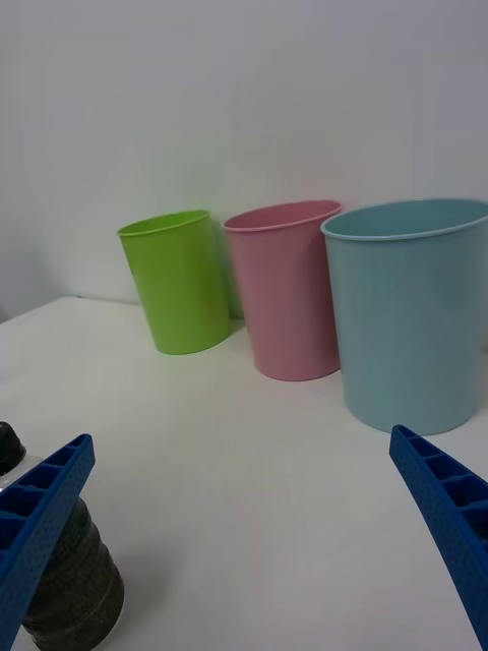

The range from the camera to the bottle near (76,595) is 0.274 meters.
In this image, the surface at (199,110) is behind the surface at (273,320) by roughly 0.110 meters.
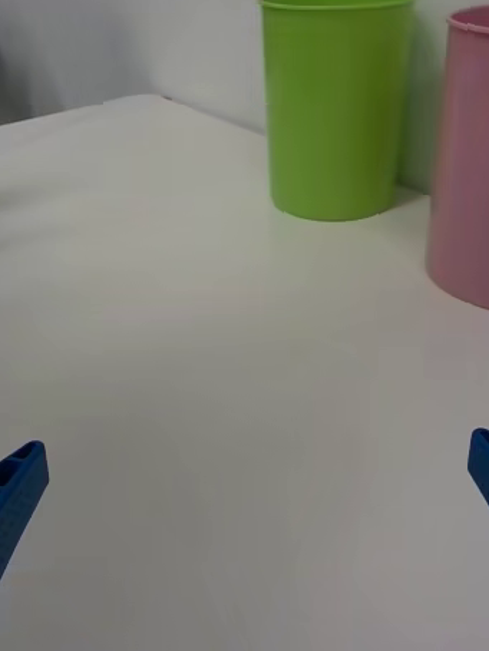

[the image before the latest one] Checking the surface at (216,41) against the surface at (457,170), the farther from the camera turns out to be the surface at (216,41).
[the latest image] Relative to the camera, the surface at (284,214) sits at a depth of 0.657 meters.
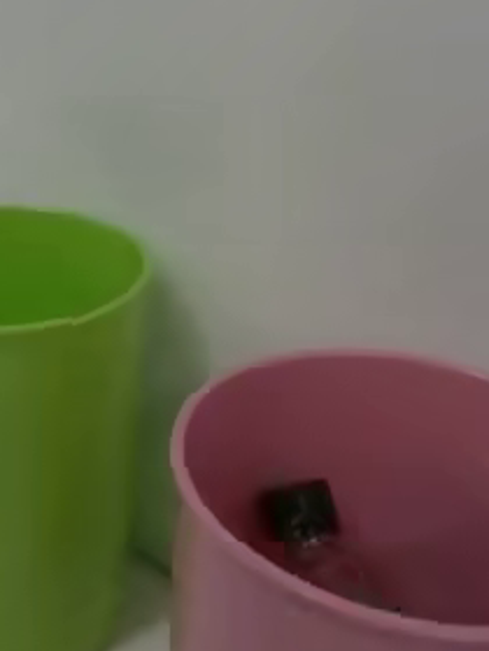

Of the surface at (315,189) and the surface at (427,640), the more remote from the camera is the surface at (315,189).
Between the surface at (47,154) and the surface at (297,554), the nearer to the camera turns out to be the surface at (297,554).
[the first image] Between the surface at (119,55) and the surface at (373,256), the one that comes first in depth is the surface at (373,256).
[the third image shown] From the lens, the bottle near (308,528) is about 0.397 meters away.
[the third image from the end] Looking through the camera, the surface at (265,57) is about 0.550 meters away.
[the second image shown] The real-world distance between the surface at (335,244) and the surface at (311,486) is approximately 0.311 meters.
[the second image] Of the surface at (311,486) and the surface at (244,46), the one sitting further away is the surface at (244,46).
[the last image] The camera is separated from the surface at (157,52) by 0.464 meters.
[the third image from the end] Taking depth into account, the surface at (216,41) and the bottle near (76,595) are 0.684 meters apart.
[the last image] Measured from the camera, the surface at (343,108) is 0.409 meters away.
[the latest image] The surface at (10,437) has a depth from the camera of 0.424 meters.
